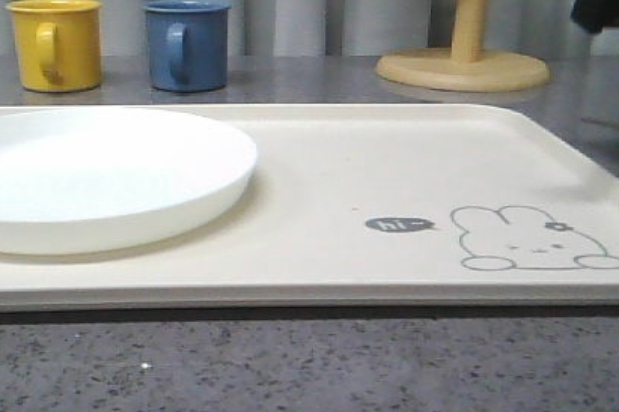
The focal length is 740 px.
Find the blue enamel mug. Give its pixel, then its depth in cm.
(186, 35), 58.7 cm
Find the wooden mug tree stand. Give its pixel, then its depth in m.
(466, 65), 0.665 m
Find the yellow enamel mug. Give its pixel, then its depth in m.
(56, 38), 0.586 m
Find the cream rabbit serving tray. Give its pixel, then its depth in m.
(583, 227), 0.346 m
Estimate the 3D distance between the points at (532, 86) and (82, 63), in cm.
38.0
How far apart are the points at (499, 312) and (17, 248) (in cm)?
19.2
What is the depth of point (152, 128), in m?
0.459
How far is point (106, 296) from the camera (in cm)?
26.4
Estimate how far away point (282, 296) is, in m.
0.267
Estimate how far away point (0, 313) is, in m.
0.271
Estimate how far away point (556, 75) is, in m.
0.854
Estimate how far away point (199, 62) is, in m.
0.605
